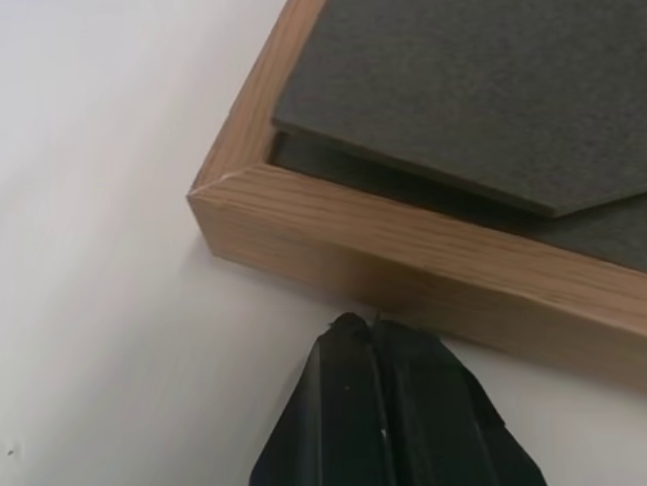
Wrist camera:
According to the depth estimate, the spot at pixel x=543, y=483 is 2.4 inches from the camera.
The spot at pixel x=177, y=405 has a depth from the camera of 4.0 inches.
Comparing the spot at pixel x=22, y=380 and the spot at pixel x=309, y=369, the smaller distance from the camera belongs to the spot at pixel x=309, y=369.
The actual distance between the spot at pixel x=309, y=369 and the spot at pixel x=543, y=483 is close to 1.1 inches.
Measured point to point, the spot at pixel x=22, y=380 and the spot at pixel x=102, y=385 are 0.6 inches apart.
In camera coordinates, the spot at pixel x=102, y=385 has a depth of 4.1 inches.
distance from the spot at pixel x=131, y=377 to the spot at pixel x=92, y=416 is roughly 0.4 inches
